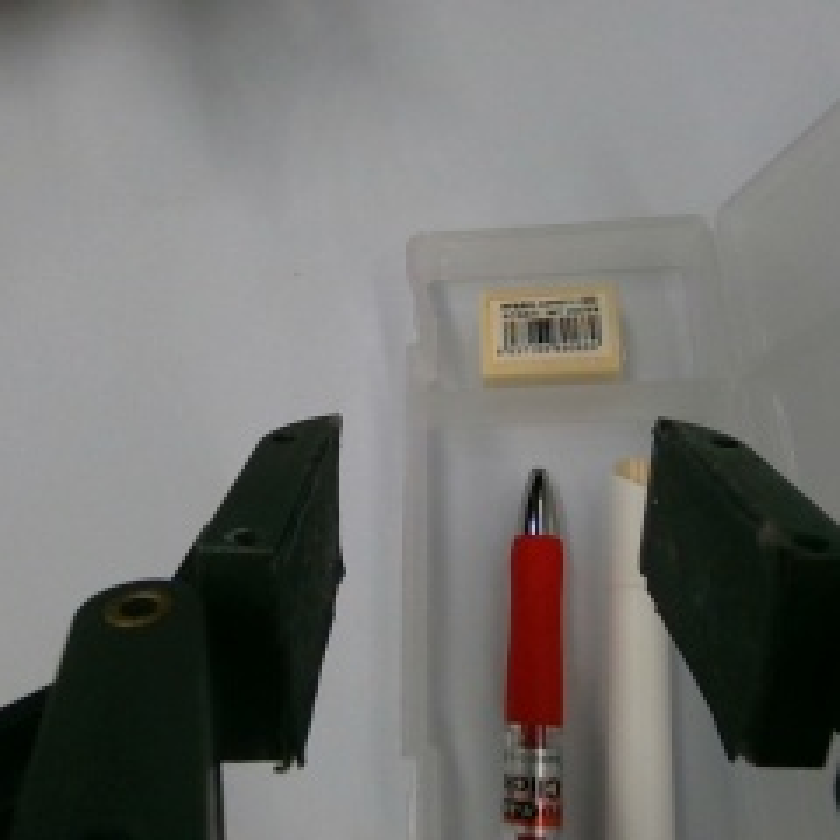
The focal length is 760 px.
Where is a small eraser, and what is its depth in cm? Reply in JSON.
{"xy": [551, 323], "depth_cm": 17.8}
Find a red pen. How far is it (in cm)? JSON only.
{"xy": [537, 614], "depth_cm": 15.9}
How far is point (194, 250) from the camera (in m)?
0.216
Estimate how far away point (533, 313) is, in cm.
17.9
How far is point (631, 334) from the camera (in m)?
0.190
